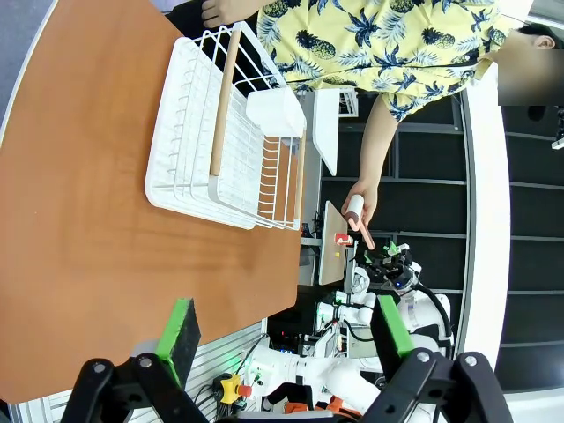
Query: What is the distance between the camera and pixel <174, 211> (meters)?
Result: Estimated at 0.532 meters.
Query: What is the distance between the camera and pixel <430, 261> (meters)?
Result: Estimated at 2.876 meters.
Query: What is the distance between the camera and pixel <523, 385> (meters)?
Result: Estimated at 2.305 meters.
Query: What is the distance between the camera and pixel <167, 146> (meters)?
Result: Estimated at 0.505 meters.
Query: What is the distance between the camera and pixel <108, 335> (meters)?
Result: Estimated at 0.379 meters.
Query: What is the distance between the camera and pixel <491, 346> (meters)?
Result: Estimated at 2.483 meters.
